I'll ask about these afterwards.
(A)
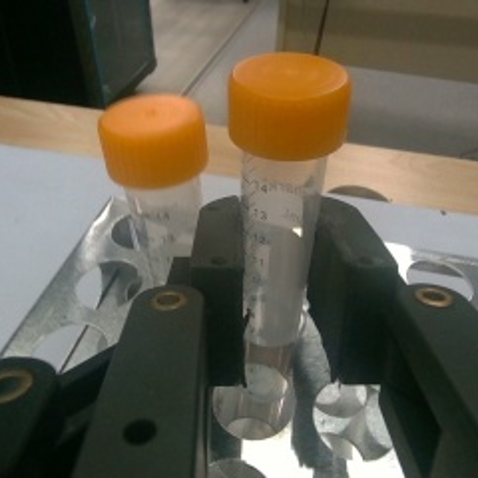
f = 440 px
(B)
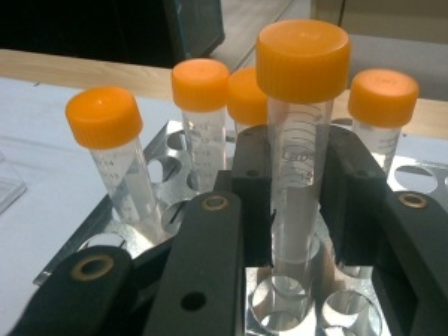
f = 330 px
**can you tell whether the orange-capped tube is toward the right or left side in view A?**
left

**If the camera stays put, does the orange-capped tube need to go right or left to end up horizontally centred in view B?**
left

